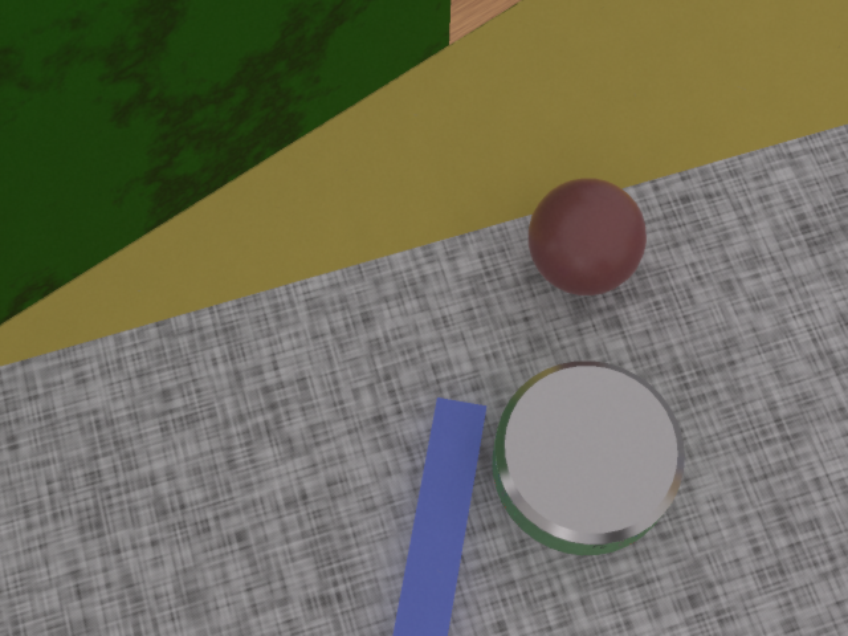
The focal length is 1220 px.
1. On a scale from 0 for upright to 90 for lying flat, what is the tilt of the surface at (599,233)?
67 deg
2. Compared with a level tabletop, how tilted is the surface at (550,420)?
0 deg
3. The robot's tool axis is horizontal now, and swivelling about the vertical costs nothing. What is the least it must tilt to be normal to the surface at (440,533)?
90 deg
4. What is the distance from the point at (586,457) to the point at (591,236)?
0.101 meters
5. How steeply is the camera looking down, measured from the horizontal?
69 deg
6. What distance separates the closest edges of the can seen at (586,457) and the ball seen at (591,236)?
0.036 meters
